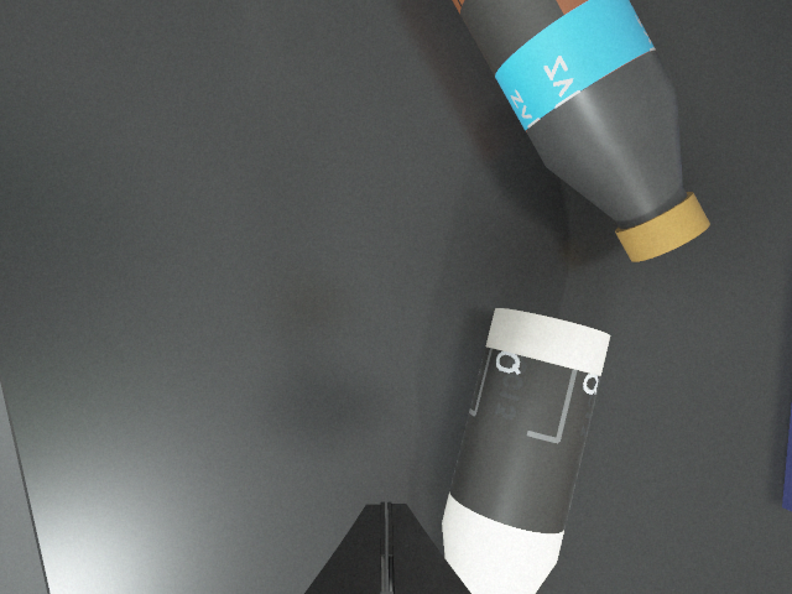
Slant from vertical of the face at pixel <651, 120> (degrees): 68 deg
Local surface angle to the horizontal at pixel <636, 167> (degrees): 34 deg
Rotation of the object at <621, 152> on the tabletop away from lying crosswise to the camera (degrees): 59 deg
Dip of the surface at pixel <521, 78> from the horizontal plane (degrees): 73 deg
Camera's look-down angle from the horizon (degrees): 81 deg
